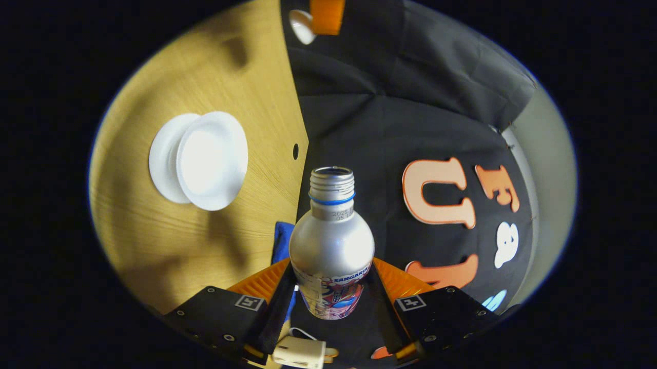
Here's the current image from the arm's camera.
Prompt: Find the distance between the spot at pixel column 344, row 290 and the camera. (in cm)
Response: 9.4 centimeters

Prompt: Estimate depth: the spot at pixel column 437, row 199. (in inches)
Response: 19.3 inches

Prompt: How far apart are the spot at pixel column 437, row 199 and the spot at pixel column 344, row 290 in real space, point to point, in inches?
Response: 21.2 inches

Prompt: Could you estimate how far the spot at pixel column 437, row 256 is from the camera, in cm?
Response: 40.3 centimeters

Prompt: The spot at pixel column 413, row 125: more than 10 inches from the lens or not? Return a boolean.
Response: True

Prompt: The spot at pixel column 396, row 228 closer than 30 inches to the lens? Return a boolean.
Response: True

